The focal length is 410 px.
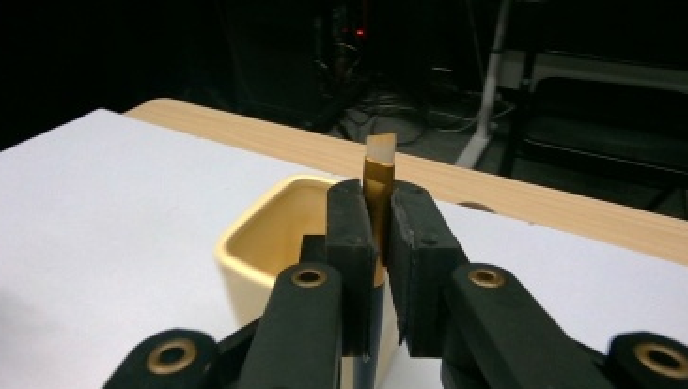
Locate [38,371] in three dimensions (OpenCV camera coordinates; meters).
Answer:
(-0.204, 0.118, 0.270)

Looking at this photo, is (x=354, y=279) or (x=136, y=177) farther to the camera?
(x=136, y=177)

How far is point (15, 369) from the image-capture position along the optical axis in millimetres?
271

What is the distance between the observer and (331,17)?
70.13 inches

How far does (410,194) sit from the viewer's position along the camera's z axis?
10.4 cm

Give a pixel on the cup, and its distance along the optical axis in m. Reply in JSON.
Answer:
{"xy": [265, 247], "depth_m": 0.241}

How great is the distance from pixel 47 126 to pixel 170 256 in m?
1.220

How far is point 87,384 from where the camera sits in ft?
0.859

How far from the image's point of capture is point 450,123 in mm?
1850

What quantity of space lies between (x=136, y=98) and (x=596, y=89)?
1.534 meters

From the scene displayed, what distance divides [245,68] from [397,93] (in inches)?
31.67

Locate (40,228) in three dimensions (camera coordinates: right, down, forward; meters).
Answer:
(-0.292, 0.033, 0.388)

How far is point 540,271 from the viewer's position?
32.2 cm

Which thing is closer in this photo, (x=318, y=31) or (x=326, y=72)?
(x=318, y=31)

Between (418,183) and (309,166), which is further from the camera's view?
(309,166)

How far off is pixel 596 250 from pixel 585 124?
0.738 m

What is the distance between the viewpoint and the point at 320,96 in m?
1.722

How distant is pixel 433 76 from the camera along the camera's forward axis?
76.59 inches
